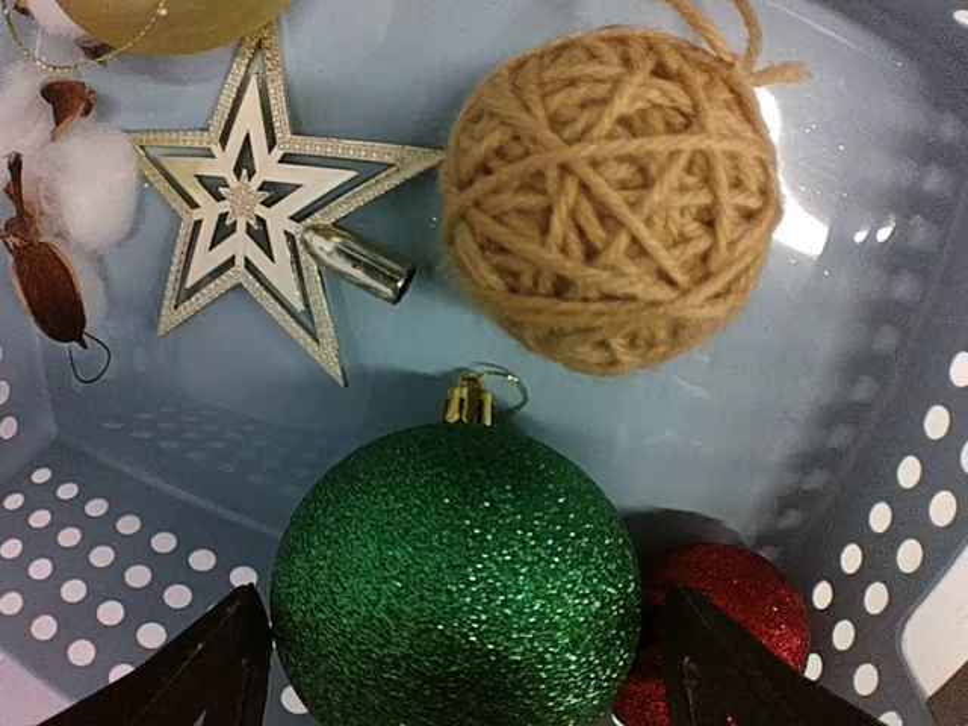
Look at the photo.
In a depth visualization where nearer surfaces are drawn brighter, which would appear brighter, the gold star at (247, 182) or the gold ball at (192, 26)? the gold ball
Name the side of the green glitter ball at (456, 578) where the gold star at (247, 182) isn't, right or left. right
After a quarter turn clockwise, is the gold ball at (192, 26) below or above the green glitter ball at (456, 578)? above
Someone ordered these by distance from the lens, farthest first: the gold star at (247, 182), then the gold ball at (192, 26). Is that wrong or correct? correct
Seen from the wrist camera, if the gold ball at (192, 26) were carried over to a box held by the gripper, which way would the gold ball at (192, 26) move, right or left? right
